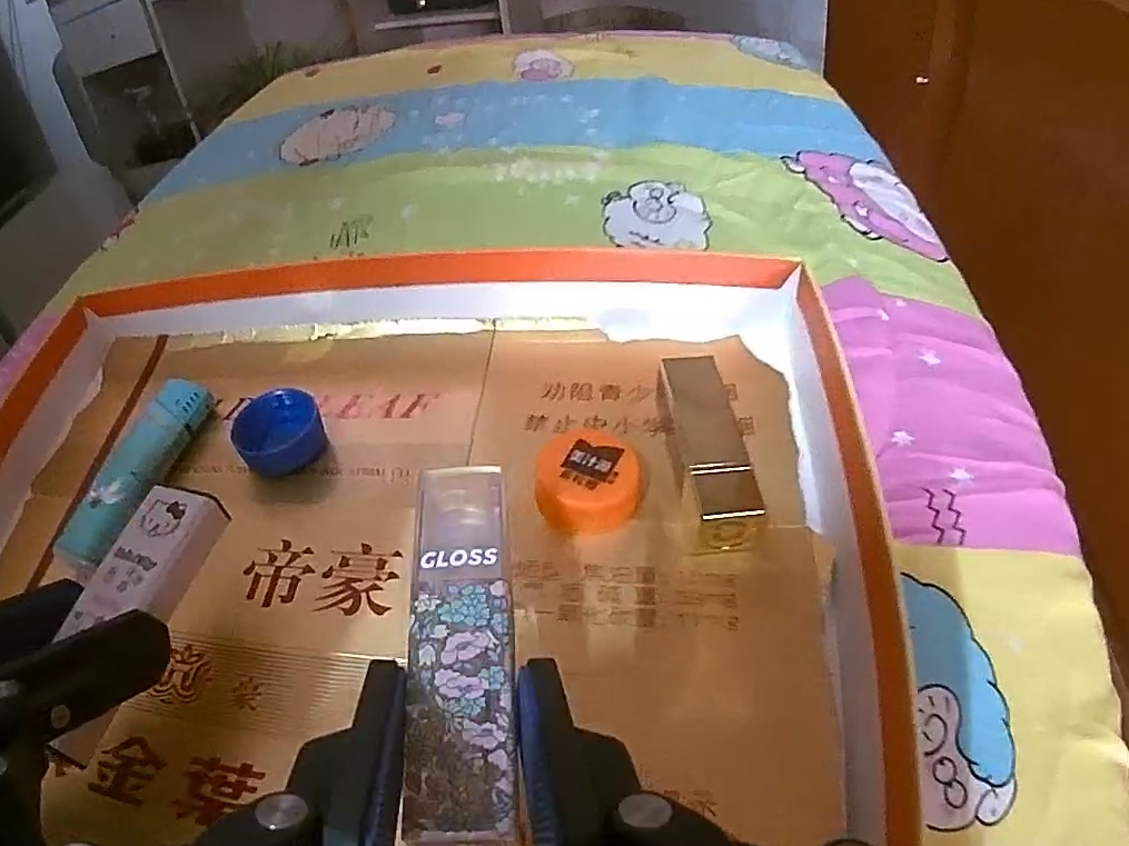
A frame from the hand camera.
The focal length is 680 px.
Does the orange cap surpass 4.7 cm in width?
No.
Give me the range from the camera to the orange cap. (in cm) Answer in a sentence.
Looking through the camera, the orange cap is about 18.4 cm away.
